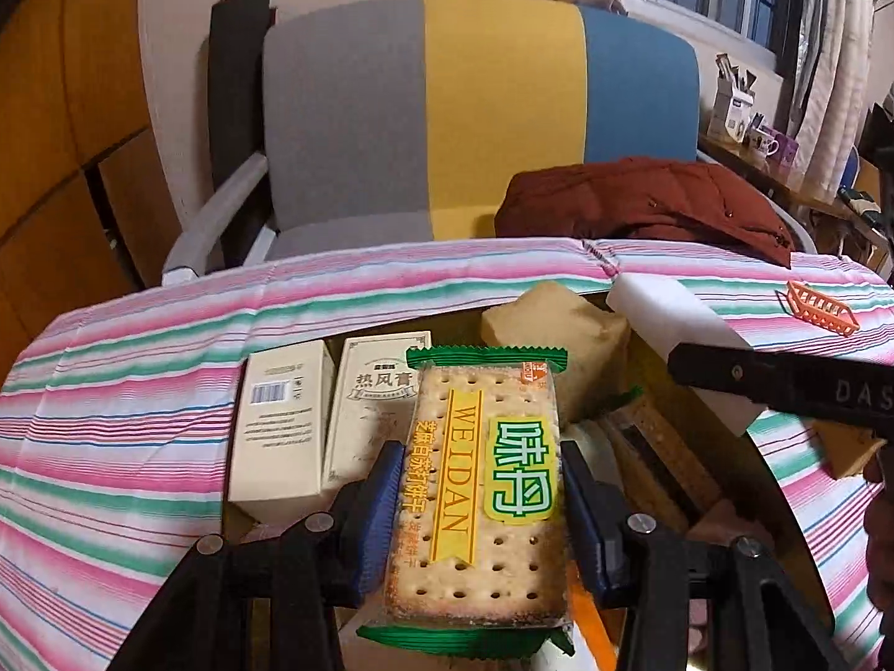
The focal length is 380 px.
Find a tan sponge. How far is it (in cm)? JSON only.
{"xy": [562, 337], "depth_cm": 17.9}
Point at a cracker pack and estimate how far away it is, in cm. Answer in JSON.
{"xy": [487, 492], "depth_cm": 10.1}
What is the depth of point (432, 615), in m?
0.07
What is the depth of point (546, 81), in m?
0.71
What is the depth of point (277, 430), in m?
0.16
